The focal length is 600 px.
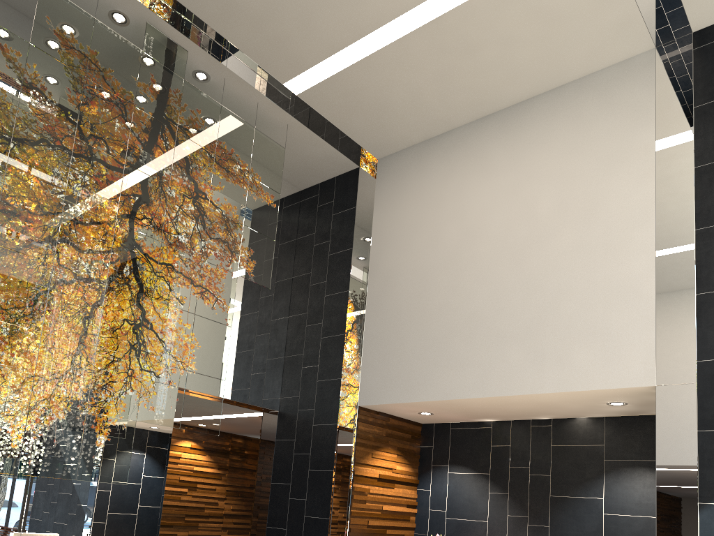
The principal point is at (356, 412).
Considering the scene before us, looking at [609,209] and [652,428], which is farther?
[652,428]

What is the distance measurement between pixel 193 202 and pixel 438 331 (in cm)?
281

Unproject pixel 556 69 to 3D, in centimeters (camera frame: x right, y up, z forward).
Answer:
(192, 331, 580)

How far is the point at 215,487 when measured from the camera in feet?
34.7

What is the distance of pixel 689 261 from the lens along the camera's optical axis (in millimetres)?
4939

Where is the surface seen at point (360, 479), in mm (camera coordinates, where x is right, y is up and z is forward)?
(44, -778, 6961)

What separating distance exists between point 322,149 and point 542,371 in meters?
4.01

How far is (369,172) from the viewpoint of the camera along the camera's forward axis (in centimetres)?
757

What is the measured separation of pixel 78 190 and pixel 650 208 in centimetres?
489

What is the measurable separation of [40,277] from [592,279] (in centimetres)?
470

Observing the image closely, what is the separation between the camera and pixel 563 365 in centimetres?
549

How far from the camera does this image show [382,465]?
23.9 ft

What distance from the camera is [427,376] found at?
21.2 ft

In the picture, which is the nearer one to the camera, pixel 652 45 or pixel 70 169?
pixel 70 169

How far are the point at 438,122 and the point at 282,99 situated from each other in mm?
1735

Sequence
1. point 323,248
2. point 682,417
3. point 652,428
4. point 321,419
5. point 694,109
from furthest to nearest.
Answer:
point 323,248 > point 321,419 > point 652,428 > point 694,109 > point 682,417

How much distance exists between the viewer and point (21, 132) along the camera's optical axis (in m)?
4.72

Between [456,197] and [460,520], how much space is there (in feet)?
12.3

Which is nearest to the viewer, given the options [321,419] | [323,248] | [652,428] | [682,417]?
[682,417]

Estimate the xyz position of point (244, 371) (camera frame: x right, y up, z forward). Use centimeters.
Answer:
(-140, 51, 748)

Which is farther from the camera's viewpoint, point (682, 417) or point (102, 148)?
point (102, 148)

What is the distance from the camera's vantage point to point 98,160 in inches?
205

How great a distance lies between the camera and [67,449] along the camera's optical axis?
16.0 feet
